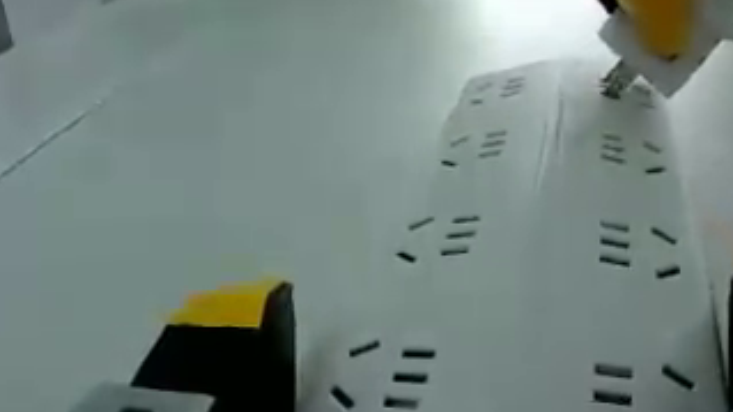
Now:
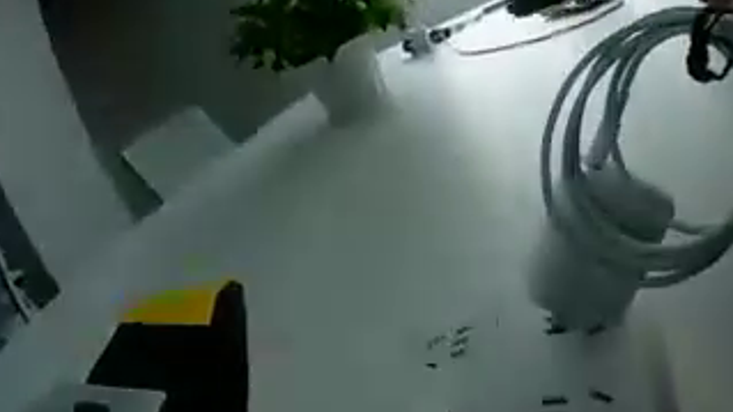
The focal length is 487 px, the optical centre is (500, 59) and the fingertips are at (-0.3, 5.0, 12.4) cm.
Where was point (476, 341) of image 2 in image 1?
[510, 146]
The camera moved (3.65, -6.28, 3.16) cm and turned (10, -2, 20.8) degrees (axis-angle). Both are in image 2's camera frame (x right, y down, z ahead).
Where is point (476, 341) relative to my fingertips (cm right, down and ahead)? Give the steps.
In image 1: (510, 146)
Lens distortion: too large to triangulate
Estimated depth ≈ 16.8 cm
Right of the camera ≈ -0.9 cm
Down from the camera ≈ 11.1 cm
Offset = (right, down, depth) - fingertips = (-0.9, 11.1, 16.8) - (-0.3, 5.0, 12.4) = (-0.6, 6.1, 4.4) cm
Between the fingers? no
